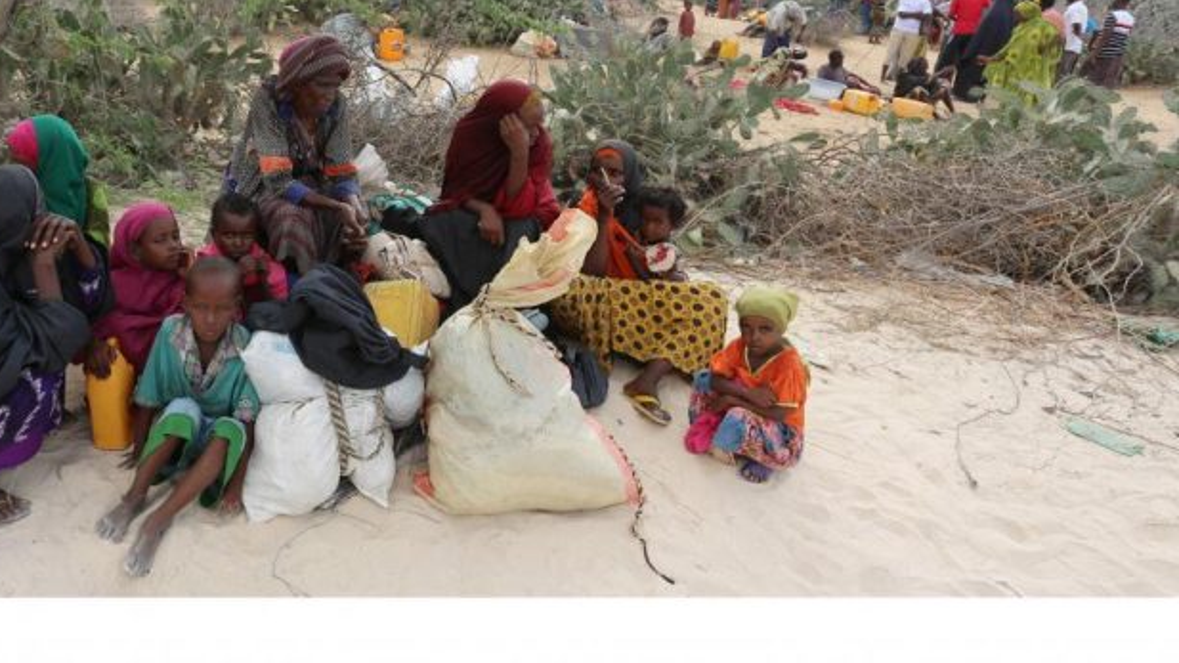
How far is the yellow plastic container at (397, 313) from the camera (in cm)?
300.6
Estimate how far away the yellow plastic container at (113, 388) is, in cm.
259.2
